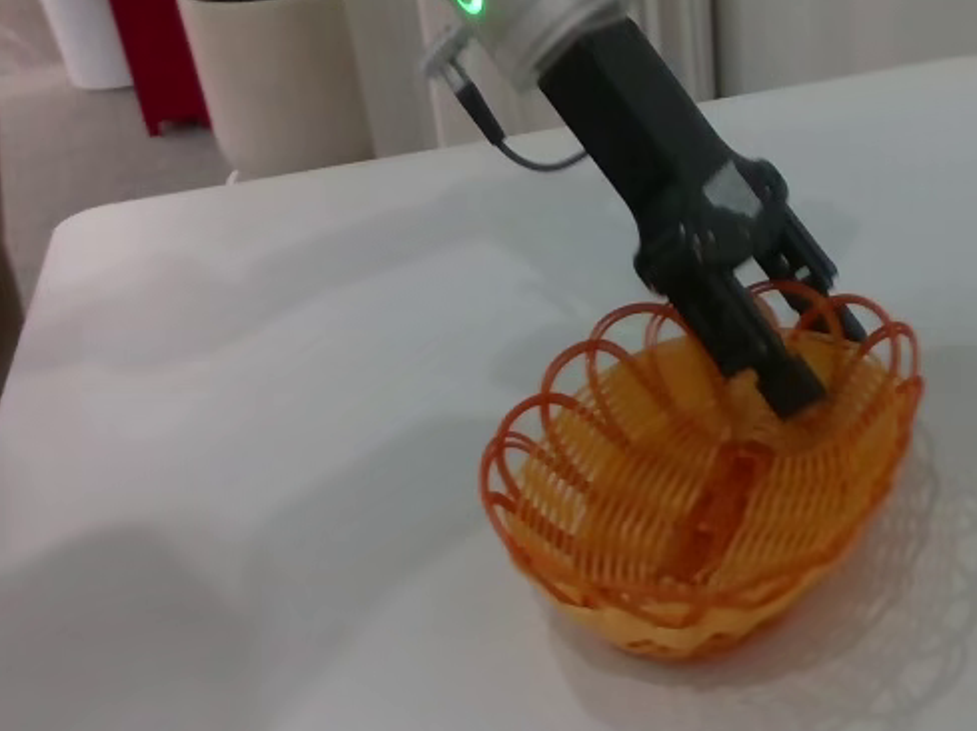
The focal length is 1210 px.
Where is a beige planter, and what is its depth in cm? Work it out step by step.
Location: (276, 64)
Endpoints: (203, 84), (352, 54)
Apparent size = sqrt((352 - 203)^2 + (84 - 54)^2) = 152 px
Real size: about 23.2 cm
Depth = focal length * real size / apparent size = 1210 * 23.2 / 152 = 184.7 cm
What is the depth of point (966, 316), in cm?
49.9
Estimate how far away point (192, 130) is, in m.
2.399
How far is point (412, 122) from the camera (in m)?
1.820
